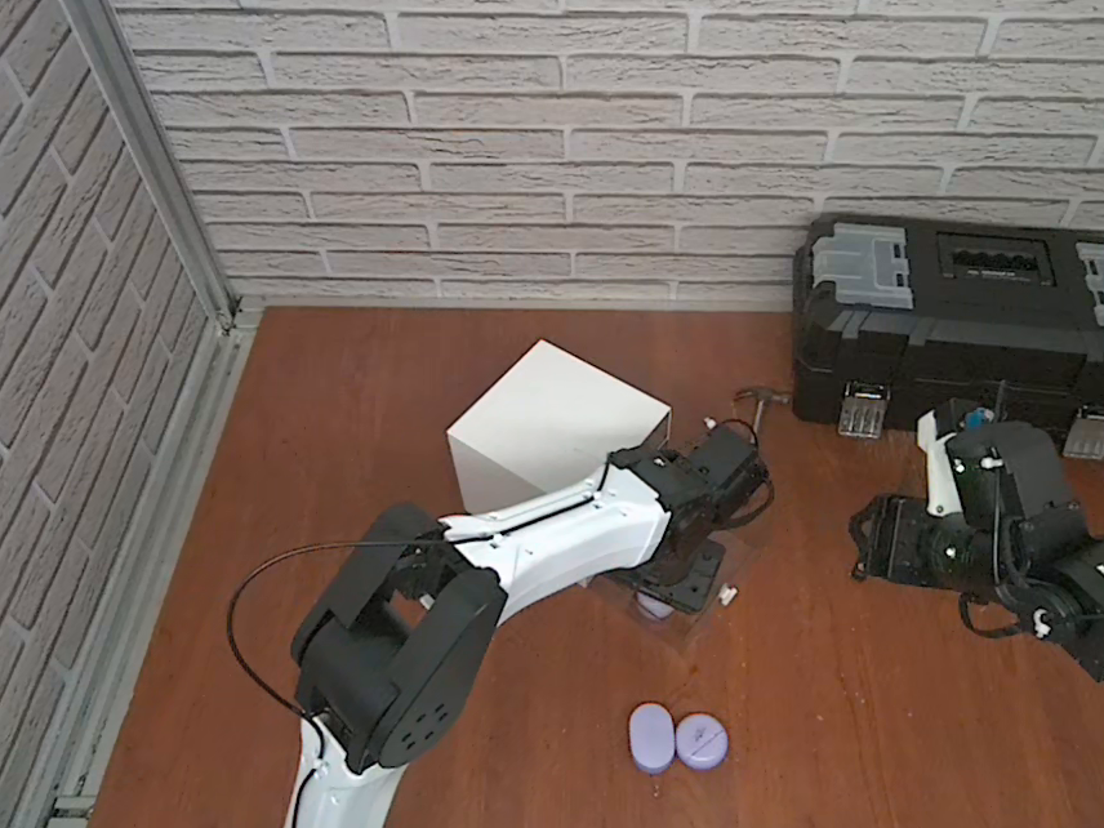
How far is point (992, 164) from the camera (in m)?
1.11
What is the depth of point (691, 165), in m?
1.11
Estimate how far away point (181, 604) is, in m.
0.96
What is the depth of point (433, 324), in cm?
120.2
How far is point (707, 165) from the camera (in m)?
1.10
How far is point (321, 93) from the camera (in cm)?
103.0
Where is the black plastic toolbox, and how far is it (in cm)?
(908, 323), 98.1 cm
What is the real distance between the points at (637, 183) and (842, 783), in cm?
69.2
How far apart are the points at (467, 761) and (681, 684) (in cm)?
21.4
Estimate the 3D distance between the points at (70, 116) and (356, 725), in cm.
73.4
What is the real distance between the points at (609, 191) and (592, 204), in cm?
3.0
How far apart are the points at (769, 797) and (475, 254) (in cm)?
72.7
